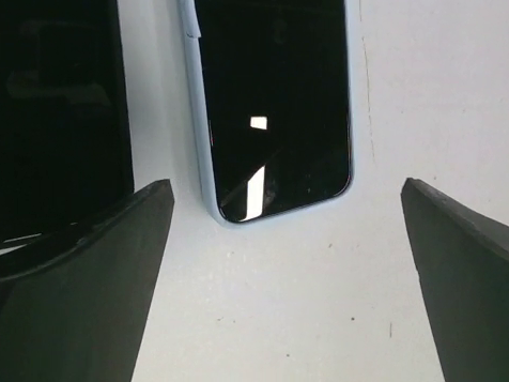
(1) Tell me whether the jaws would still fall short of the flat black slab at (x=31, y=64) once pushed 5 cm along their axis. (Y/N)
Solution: N
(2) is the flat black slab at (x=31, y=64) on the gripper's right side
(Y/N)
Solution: N
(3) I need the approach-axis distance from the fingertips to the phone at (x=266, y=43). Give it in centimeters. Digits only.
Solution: 5.9
